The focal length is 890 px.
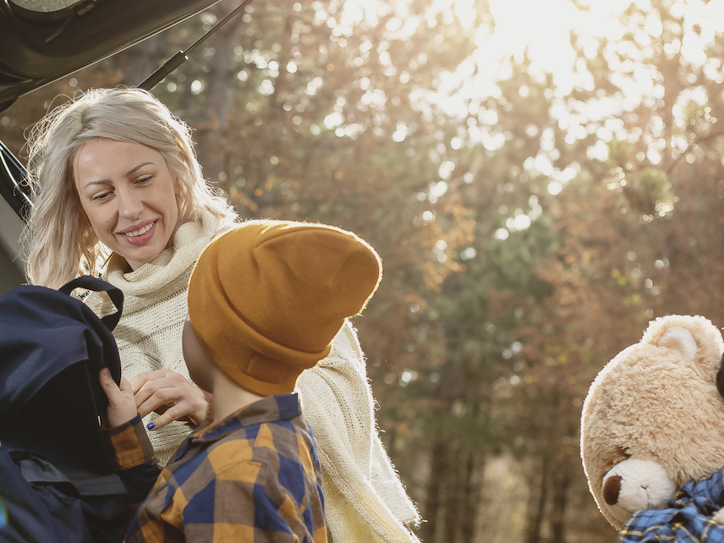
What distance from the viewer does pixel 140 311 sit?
7.22 feet

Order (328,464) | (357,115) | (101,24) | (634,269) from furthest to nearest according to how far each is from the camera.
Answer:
(634,269) > (357,115) > (101,24) > (328,464)

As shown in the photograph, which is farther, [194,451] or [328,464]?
[328,464]

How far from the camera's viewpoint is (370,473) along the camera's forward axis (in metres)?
2.11

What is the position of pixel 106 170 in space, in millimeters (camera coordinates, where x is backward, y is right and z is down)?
(-2296, -672, -266)

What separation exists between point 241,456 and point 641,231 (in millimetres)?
12698

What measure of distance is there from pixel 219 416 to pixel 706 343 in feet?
3.19

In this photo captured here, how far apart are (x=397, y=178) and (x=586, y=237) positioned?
11.7 feet

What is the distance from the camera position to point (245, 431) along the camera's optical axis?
4.89ft

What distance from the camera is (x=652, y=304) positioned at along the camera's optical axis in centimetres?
1261

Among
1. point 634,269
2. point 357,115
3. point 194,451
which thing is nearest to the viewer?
point 194,451

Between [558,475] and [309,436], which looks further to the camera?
[558,475]

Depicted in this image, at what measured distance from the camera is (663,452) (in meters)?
1.69

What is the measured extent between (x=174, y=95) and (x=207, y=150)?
2047 millimetres

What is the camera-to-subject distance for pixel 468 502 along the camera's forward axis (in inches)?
743

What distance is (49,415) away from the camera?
1.51m

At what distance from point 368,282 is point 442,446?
17.2m

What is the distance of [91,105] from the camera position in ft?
7.81

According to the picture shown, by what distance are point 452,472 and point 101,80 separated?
43.5ft

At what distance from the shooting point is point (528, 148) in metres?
18.0

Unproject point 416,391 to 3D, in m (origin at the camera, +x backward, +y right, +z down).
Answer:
(-17.19, 1.04, 2.30)

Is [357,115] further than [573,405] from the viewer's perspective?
No

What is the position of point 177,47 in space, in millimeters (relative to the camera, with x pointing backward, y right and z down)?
(-9919, -2091, -2532)
